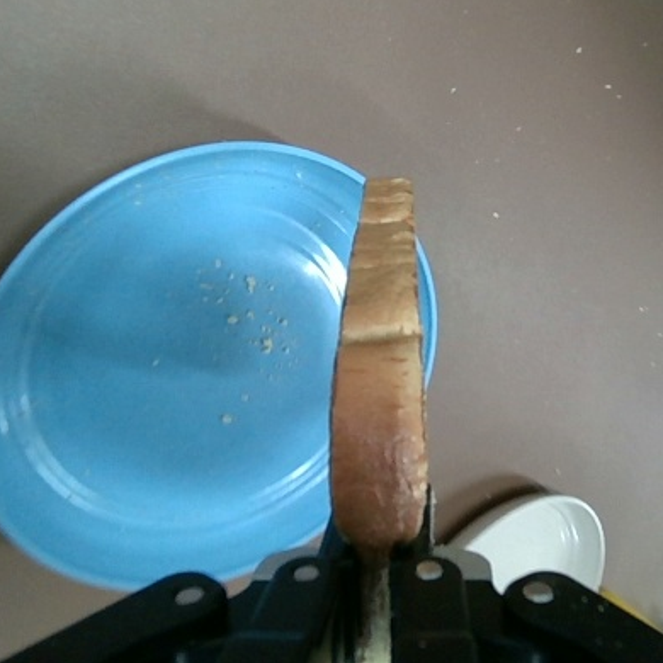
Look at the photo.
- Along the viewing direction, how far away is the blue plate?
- Around 27.1 cm.
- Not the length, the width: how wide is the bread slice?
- Close to 1.7 cm.
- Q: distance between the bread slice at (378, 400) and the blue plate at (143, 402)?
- About 18.6 cm.
